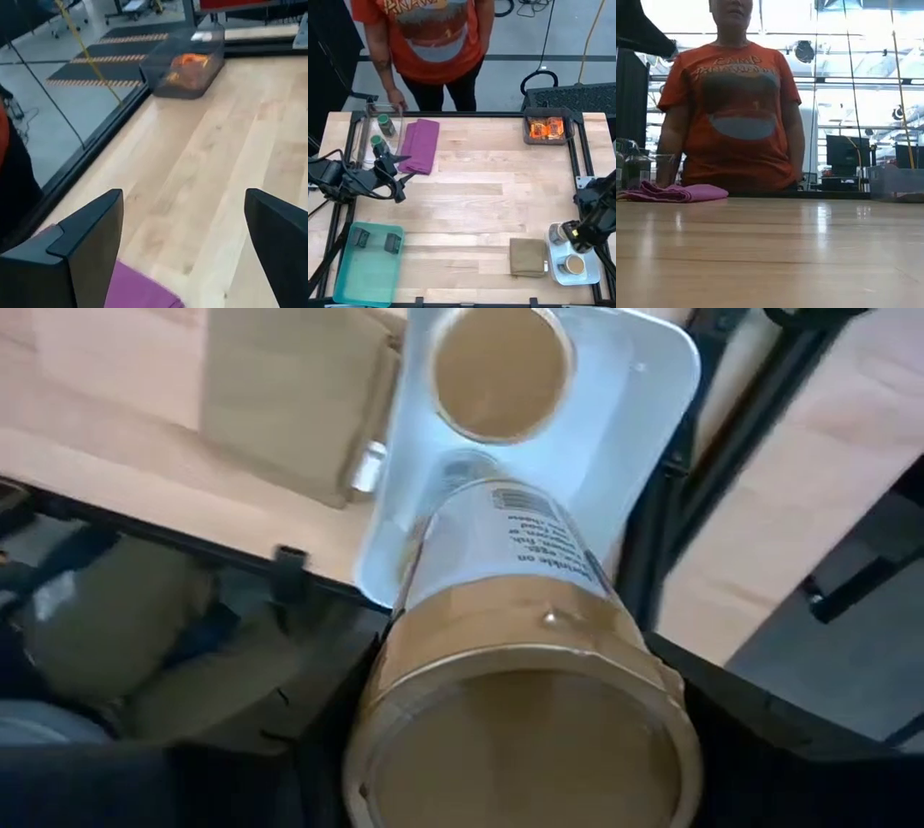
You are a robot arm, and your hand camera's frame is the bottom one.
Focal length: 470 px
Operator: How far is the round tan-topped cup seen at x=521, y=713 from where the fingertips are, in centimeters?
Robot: I'd put it at 3.6 cm.
